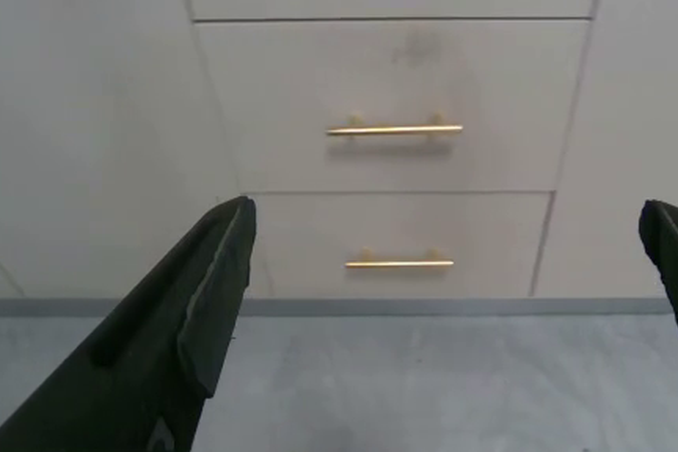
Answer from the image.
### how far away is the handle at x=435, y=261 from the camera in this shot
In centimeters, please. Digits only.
69.6

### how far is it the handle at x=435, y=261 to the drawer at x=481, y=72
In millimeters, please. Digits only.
269

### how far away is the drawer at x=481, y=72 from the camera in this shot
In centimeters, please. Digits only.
52.6

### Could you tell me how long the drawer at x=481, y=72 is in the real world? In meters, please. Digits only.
0.377

